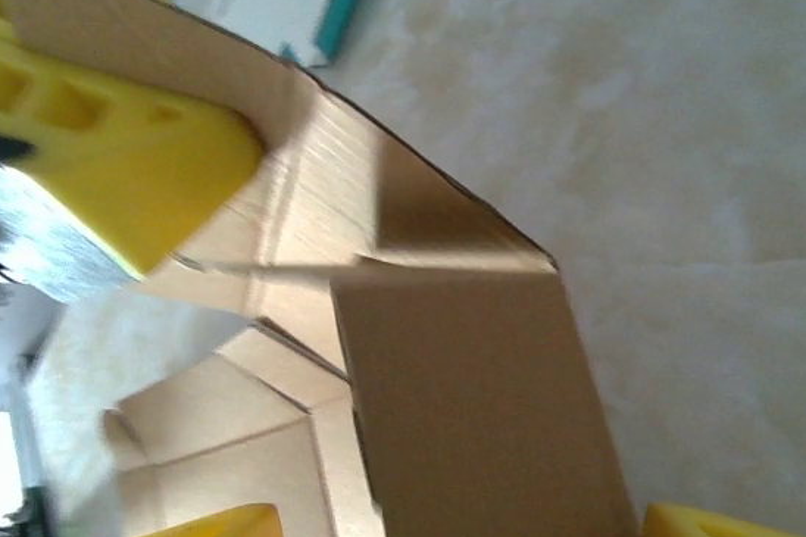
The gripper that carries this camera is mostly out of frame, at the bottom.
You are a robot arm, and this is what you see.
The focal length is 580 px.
Operator: What is the Euclidean distance from the gripper fingertips to the brown cardboard box near 427,305? Answer in a sentence.
Robot: It measures 38 mm.
